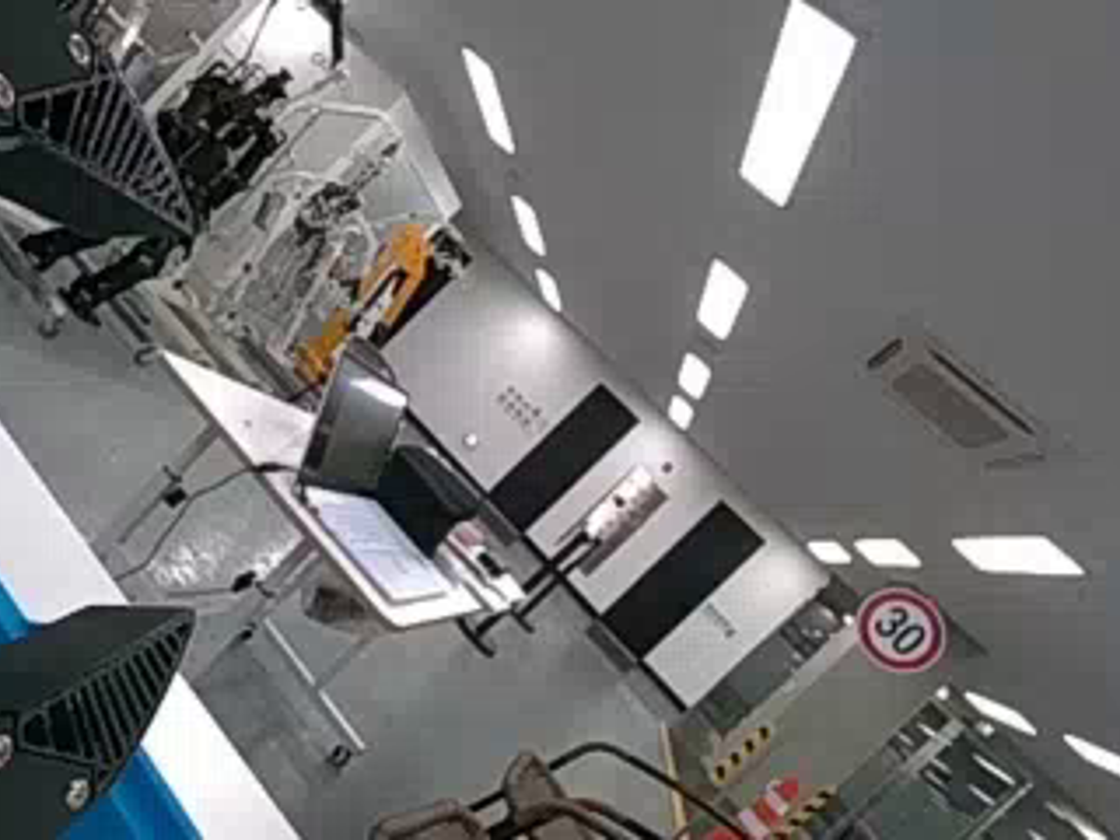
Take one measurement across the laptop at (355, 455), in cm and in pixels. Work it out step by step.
True size ≈ 37.3 cm
Opposite edges: (336, 367), (388, 599)
Apparent size = √((388 − 336)² + (599 − 367)²) = 238 px
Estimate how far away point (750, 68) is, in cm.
310.8
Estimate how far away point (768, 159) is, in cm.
336.8
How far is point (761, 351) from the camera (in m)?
5.285
